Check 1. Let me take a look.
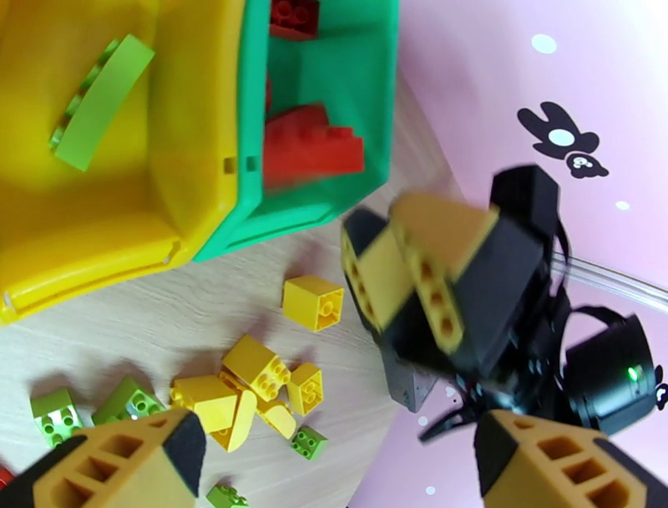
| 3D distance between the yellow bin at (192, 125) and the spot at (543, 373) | 0.22 meters |
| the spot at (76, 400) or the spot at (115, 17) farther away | The spot at (76, 400) |
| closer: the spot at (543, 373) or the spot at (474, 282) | The spot at (474, 282) |
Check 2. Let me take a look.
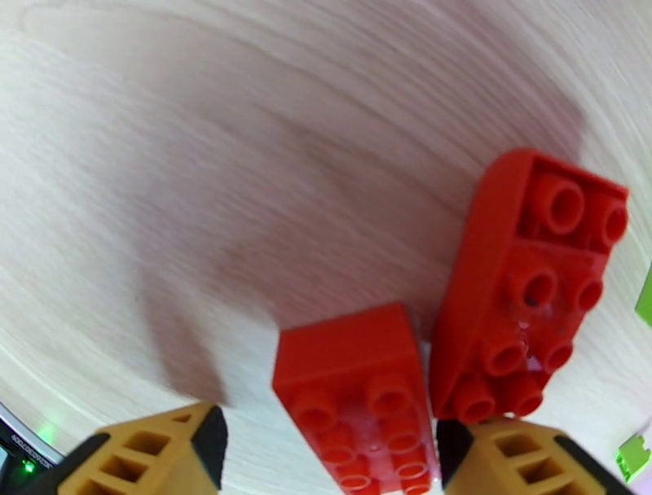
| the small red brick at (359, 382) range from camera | 0.07 meters |
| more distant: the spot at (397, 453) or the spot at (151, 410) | The spot at (151, 410) |
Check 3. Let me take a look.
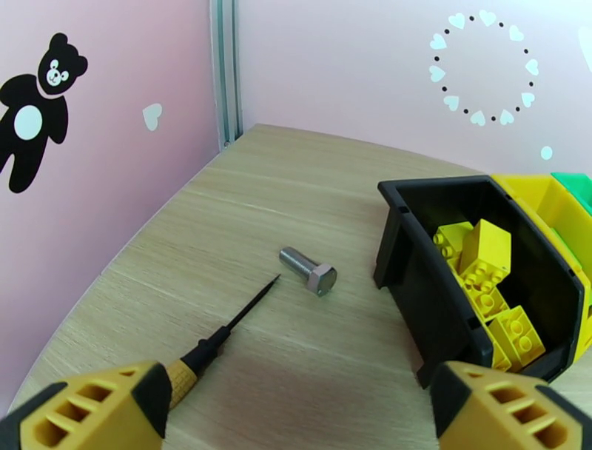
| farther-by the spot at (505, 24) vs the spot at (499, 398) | 0.19 meters |
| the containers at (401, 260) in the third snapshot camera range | 0.21 meters |
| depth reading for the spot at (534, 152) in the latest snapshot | 0.35 meters |
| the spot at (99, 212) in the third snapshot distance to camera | 0.29 meters |
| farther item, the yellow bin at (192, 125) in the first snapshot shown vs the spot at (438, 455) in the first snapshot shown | The spot at (438, 455) in the first snapshot shown |
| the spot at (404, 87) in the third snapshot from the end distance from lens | 0.36 meters |
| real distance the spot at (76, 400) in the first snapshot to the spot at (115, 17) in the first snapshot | 0.23 meters |
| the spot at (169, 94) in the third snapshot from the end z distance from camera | 0.14 meters |
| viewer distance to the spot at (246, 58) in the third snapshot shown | 0.42 meters |
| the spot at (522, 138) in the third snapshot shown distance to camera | 0.35 meters |
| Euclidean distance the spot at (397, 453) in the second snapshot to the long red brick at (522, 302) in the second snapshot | 0.05 meters |
